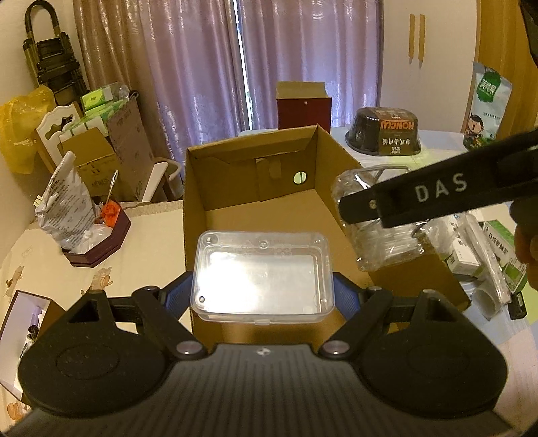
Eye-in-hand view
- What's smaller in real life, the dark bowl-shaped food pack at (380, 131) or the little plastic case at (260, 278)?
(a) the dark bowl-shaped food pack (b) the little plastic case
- b
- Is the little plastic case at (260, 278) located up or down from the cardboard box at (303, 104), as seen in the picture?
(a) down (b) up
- a
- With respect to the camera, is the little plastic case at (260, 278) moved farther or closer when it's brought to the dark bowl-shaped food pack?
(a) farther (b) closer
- a
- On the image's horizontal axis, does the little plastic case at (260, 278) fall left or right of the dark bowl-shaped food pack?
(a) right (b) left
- b
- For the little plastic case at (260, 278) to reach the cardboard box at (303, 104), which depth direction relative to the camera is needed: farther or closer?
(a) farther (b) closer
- a
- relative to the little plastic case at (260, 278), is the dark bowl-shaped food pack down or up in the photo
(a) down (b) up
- b
